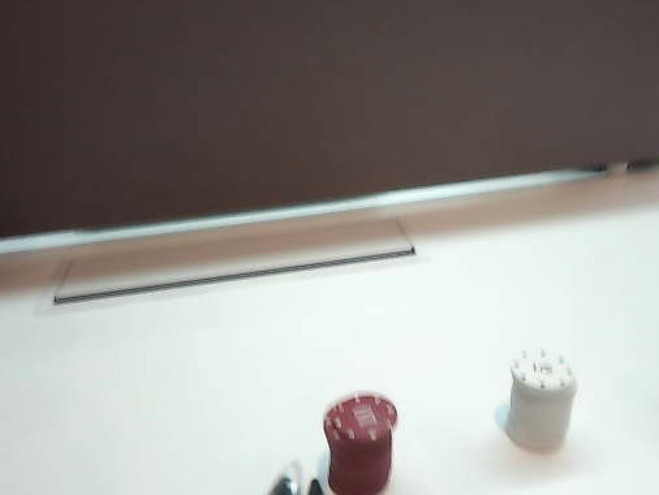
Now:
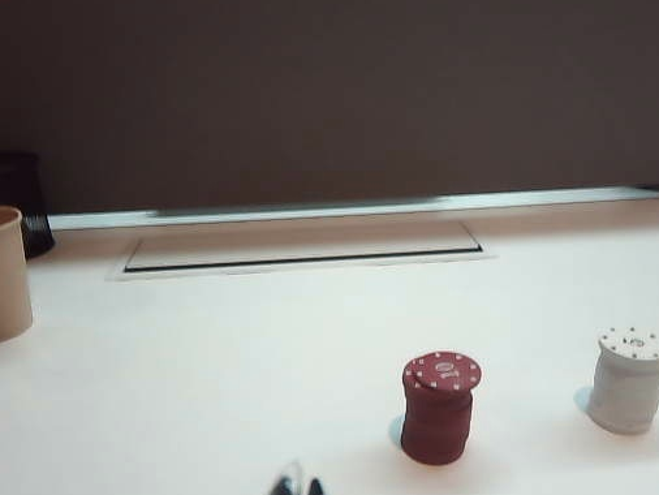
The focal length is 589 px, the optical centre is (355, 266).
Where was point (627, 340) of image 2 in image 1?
[537, 368]
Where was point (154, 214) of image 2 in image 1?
[82, 233]
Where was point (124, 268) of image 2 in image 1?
[54, 299]
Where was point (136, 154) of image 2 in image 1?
[56, 175]
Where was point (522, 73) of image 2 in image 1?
[446, 69]
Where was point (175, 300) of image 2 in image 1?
[107, 333]
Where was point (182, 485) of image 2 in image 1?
out of view
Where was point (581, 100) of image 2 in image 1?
[506, 92]
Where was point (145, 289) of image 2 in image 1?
[76, 323]
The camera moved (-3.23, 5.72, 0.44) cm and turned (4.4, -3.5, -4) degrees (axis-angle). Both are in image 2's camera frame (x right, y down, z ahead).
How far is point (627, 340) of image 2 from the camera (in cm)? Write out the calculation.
Match in image 1: (537, 368)
Lens distortion: small
Without the rotation = (537, 368) rotated by (-4.4, 3.5, 4) degrees = (571, 432)
Parallax in y = 432 - 340 = 92 px
Pixels from centre = 432 - 266 = 166 px
Depth = (focal length * move down - pixels from centre * move ahead) / parallax = (589 * 5.72 - 166 * 0.44) / 92 = (3369.08 - 73.04) / 92 = 3296.04 / 92 = 35.8 cm
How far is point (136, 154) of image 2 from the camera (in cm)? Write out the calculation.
Match in image 1: (56, 175)
Lens distortion: small
Without the rotation = (56, 175) rotated by (-4.4, 3.5, 4) degrees = (108, 204)
Parallax in y = 204 - 154 = 50 px
Pixels from centre = 204 - 266 = -62 px
Depth = (focal length * move down - pixels from centre * move ahead) / parallax = (589 * 5.72 - (-62) * 0.44) / 50 = (3369.08 - (-27.28)) / 50 = 3396.36 / 50 = 67.9 cm
